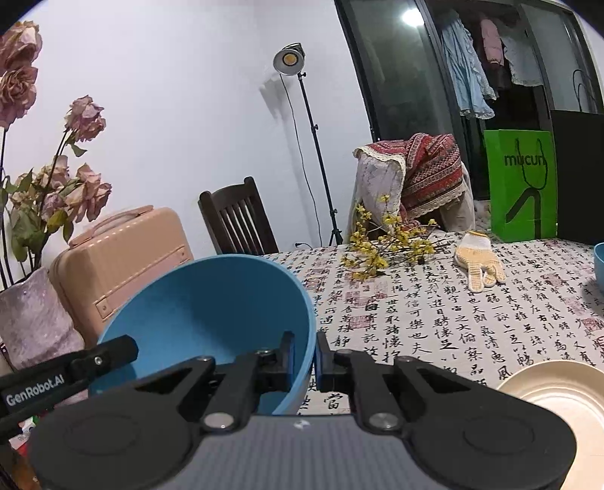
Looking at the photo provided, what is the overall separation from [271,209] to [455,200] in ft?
3.216

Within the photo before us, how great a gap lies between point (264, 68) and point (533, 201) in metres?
1.847

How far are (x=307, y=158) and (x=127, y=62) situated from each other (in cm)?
132.7

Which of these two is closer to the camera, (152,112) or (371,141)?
(152,112)

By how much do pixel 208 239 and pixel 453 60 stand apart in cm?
271.7

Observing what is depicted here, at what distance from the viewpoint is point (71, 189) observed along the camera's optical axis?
274mm

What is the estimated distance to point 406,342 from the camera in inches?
14.34

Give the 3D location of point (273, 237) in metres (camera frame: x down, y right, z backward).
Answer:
(-0.165, -0.143, -1.339)

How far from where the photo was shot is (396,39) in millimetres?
1478

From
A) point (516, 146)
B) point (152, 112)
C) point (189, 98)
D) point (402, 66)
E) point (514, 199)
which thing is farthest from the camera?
point (402, 66)

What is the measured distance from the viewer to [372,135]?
1794 mm

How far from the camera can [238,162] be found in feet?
4.056

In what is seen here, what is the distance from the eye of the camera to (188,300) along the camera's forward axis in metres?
0.196

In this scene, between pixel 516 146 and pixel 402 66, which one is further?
pixel 402 66

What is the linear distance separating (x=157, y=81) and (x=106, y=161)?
402 millimetres

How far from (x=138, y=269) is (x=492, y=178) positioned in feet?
2.742

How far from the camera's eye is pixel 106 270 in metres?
0.410

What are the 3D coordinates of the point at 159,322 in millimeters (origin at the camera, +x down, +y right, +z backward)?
(37, -105, -185)

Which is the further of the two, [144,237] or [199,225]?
[199,225]

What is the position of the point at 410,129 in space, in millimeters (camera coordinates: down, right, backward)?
(-1063, 799, -1785)

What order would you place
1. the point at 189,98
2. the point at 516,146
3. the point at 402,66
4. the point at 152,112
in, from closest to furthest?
the point at 516,146 → the point at 152,112 → the point at 189,98 → the point at 402,66

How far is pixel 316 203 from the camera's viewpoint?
6.225 feet

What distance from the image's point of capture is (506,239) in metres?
0.557
